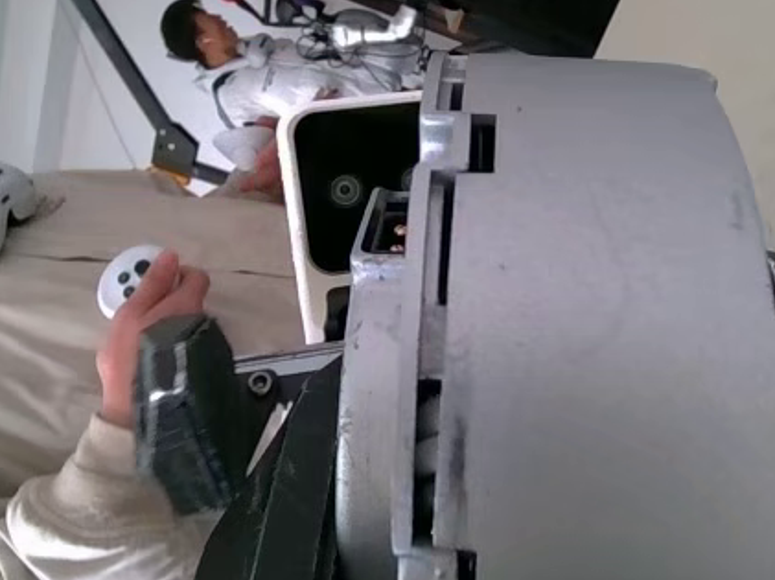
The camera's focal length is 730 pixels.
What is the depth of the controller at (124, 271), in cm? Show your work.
Actual span ≈ 5.9 cm
Opposite edges: (99, 308), (144, 245)
Apparent span = √((144 − 99)² + (308 − 245)²) = 77 px
Distance from the camera = focal length × actual span ÷ apparent span = 730 × 5.9 ÷ 77 = 55.9 cm
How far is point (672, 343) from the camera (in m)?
0.06
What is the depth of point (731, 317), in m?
0.06
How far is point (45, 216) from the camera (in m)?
0.74
